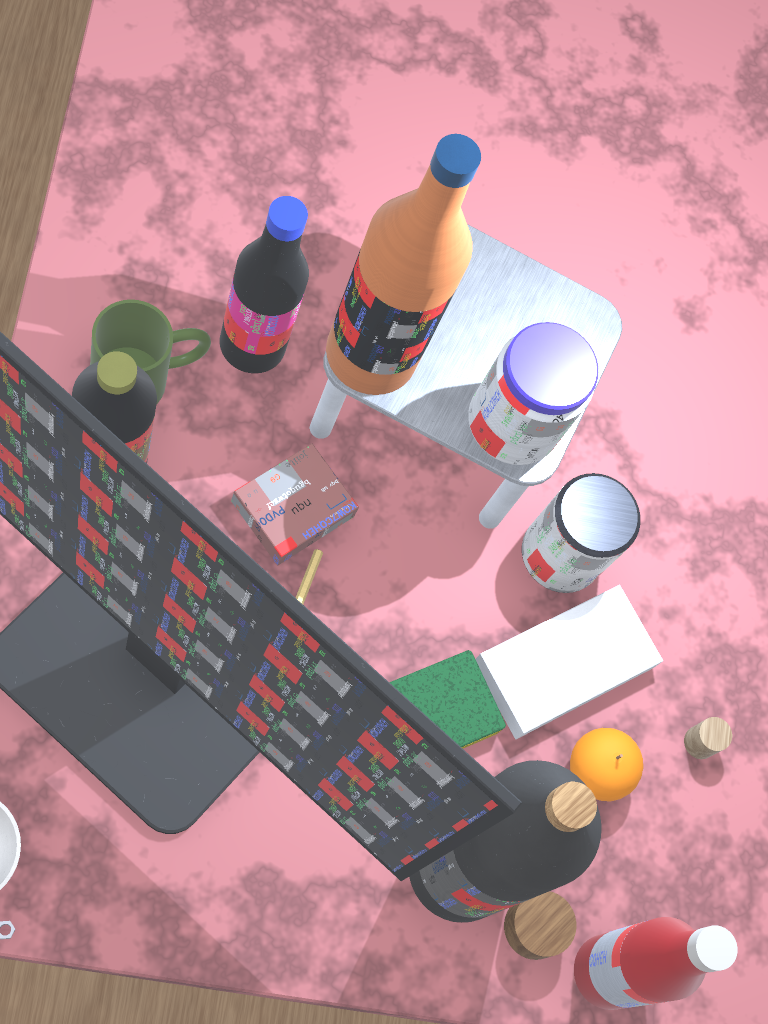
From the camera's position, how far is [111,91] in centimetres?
150.8

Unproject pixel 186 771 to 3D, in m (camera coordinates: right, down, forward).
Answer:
(-0.159, 0.208, 1.301)

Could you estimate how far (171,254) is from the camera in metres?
1.464

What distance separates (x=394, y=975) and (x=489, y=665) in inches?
10.37

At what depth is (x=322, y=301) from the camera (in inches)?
58.16

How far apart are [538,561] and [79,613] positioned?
390 mm

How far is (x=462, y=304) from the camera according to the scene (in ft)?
4.432

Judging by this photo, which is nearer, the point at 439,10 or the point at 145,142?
the point at 145,142

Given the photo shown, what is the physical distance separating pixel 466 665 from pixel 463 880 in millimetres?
230

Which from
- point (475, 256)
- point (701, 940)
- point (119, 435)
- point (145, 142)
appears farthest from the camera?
point (145, 142)

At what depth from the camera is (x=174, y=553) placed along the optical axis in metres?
1.004

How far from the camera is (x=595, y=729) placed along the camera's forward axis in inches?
53.31

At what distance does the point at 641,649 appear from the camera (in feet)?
4.571

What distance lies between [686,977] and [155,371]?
62.9cm

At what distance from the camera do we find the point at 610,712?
55.04 inches

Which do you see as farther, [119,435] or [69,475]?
[119,435]

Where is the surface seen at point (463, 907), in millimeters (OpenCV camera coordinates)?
(61, 303, 1239)

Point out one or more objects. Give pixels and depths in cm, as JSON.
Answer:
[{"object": "cylinder", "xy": [540, 926], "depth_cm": 129.1}]
